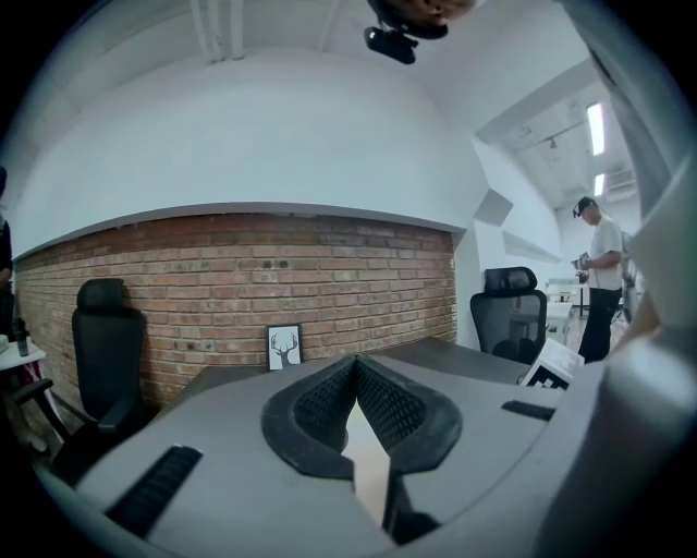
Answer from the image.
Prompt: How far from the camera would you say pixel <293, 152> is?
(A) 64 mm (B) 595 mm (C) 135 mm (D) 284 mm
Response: B

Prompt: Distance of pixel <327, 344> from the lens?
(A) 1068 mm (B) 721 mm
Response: B

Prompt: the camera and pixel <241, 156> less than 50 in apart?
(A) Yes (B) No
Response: A

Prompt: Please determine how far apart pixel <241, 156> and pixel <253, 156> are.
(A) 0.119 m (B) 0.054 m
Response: B

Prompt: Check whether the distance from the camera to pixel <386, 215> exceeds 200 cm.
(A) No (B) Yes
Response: A

